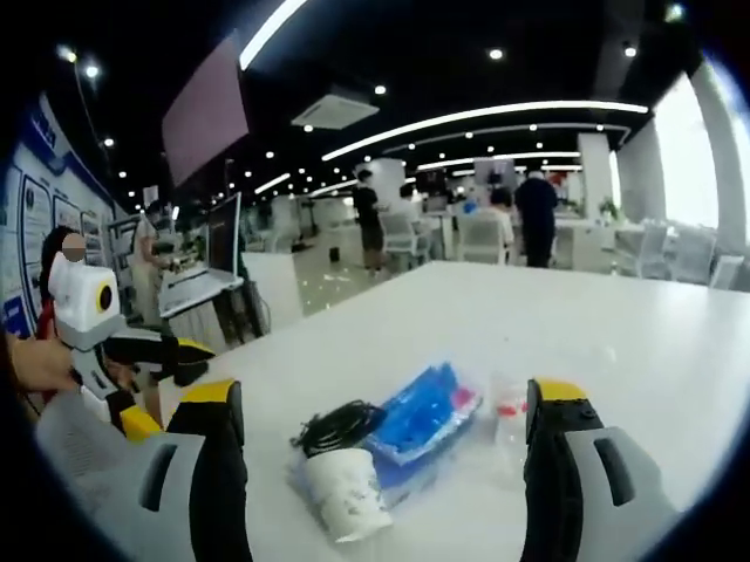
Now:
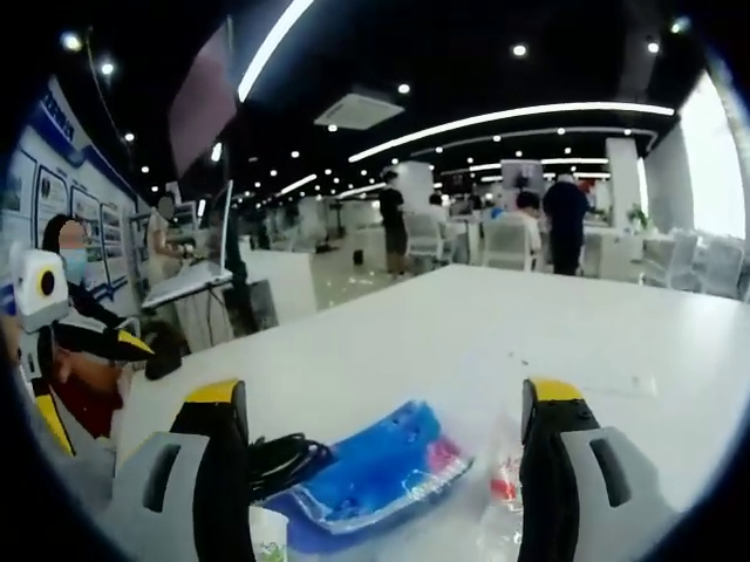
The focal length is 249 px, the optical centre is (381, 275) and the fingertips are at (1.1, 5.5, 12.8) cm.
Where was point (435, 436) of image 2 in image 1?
[454, 386]
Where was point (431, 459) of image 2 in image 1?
[454, 402]
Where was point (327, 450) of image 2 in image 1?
[378, 409]
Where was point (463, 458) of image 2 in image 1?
[475, 398]
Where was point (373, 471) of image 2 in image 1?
[416, 416]
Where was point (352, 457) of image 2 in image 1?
[400, 410]
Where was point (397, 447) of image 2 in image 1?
[429, 398]
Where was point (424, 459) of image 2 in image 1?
[449, 403]
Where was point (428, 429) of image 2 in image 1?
[448, 382]
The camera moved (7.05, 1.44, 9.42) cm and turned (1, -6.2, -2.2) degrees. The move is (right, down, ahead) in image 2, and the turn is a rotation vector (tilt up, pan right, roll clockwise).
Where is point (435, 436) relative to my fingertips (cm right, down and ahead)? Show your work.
Same point in image 1: (454, 386)
Lens distortion: significant, but it mostly cancels in the depth
With the camera's turn undone = (454, 386) rotated by (-1, 6.2, 2.2) degrees = (480, 399)
Shift in x = 480 − 435 = 45 px
Pixels from centre = 480 − 381 = 99 px
Depth = (focal length × move right − pixels from centre × move ahead) ÷ shift = (249 × 7.05 − 99 × 9.42) ÷ 45 = (1755.45 − 932.58) ÷ 45 = 822.87 ÷ 45 = 18.3 cm
Right of the camera ≈ 4.9 cm
Down from the camera ≈ 14.2 cm
From the fingertips = (right, down, depth) − fingertips = (4.9, 14.2, 18.3) − (1.1, 5.5, 12.8) = (3.8, 8.7, 5.5) cm
If I closed now, would that point be between the fingertips? no
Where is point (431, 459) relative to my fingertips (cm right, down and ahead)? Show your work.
Same point in image 1: (454, 402)
Lens distortion: significant, but it mostly cancels in the depth
With the camera's turn undone = (454, 402) rotated by (-1, 6.2, 2.2) degrees = (480, 416)
Shift in x = 480 − 431 = 49 px
Pixels from centre = 480 − 381 = 99 px
Depth = (focal length × move right − pixels from centre × move ahead) ÷ shift = (249 × 7.05 − 99 × 9.42) ÷ 49 = (1755.45 − 932.58) ÷ 49 = 822.87 ÷ 49 = 16.8 cm
Right of the camera ≈ 4.4 cm
Down from the camera ≈ 15.9 cm
From the fingertips = (right, down, depth) − fingertips = (4.4, 15.9, 16.8) − (1.1, 5.5, 12.8) = (3.3, 10.4, 4.0) cm
If I closed now, would that point be between the fingertips? no
